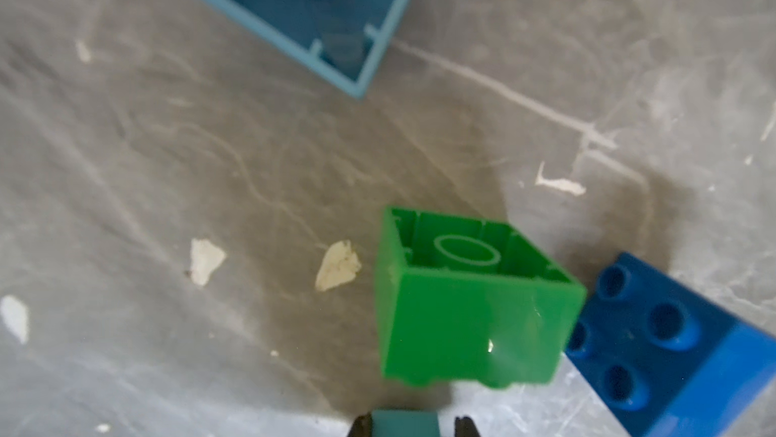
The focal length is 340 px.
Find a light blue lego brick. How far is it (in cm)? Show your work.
Location: (677, 364)
Opposite edges: (629, 432), (705, 299)
Apparent size = √((705 - 629)² + (432 - 299)²) = 153 px
Actual size ≈ 3.1 cm
Distance = focal length × actual size / apparent size = 340 × 3.1 / 153 = 6.9 cm
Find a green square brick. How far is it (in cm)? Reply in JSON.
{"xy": [479, 305], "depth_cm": 5.4}
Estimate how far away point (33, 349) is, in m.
0.078
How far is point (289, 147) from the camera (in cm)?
7.1
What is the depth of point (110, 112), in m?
0.064
